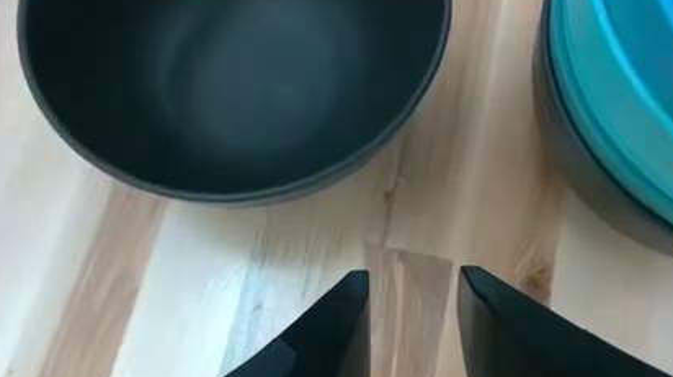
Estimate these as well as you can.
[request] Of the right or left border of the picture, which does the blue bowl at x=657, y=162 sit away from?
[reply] left
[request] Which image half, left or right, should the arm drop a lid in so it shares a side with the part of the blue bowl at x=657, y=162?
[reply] right
